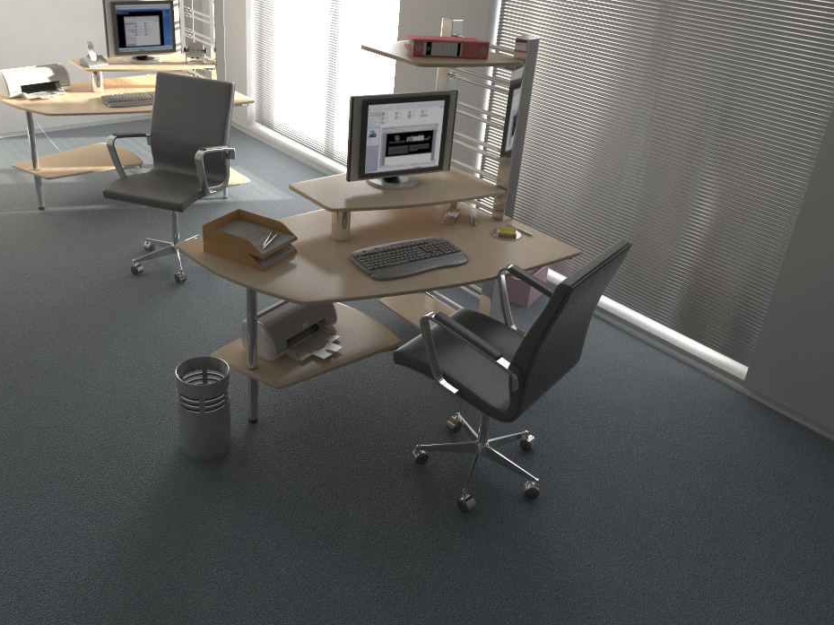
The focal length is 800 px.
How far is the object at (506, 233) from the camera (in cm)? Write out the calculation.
Endpoints: (491, 232), (521, 233)
Real size ≈ 13.2 cm
Size in pixels = sqrt((521 - 491)^2 + (233 - 232)^2) = 30 px
Depth = focal length * real size / size in pixels = 800 * 13.2 / 30 = 352.0 cm
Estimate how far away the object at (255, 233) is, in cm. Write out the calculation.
Endpoints: (207, 222), (288, 244)
Real size ≈ 34.0 cm
Size in pixels = sqrt((288 - 207)^2 + (244 - 222)^2) = 84 px
Depth = focal length * real size / size in pixels = 800 * 34.0 / 84 = 323.8 cm
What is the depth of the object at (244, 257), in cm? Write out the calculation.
Endpoints: (203, 249), (296, 252)
Real size ≈ 38.0 cm
Size in pixels = sqrt((296 - 203)^2 + (252 - 249)^2) = 93 px
Depth = focal length * real size / size in pixels = 800 * 38.0 / 93 = 326.9 cm
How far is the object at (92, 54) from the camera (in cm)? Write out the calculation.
Endpoints: (81, 59), (106, 59)
Real size ≈ 16.5 cm
Size in pixels = 106 - 81 = 25 px
Depth = focal length * real size / size in pixels = 800 * 16.5 / 25 = 528.0 cm
